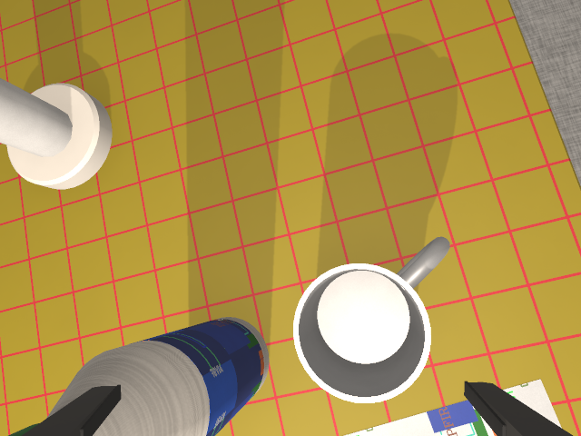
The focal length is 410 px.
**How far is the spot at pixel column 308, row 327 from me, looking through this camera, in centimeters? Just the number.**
25.0

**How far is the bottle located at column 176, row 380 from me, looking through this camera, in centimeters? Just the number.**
17.3

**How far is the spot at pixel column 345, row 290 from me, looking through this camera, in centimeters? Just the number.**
29.3

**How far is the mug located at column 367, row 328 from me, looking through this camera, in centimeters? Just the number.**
28.7

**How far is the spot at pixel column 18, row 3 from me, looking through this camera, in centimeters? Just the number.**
39.3

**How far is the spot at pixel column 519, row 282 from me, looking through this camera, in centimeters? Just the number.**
27.6

